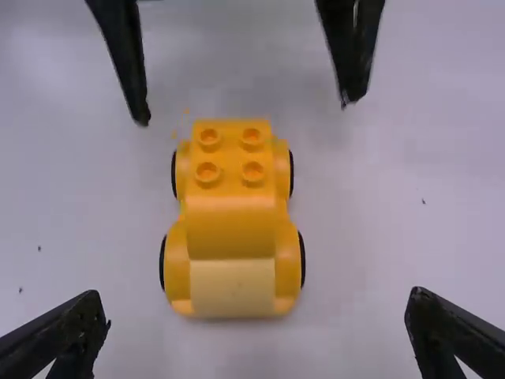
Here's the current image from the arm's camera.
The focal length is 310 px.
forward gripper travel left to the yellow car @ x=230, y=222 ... 23mm
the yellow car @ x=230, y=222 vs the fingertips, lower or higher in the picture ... higher
